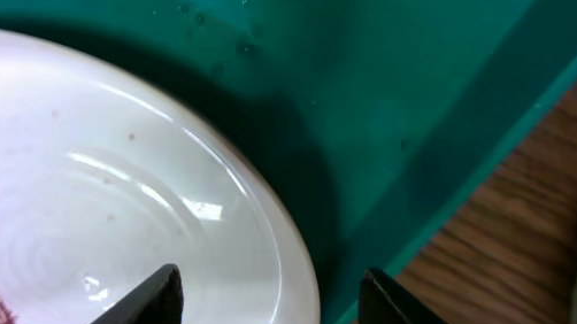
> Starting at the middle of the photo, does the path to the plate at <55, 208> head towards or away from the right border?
away from
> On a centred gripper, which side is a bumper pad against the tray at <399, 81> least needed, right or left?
left
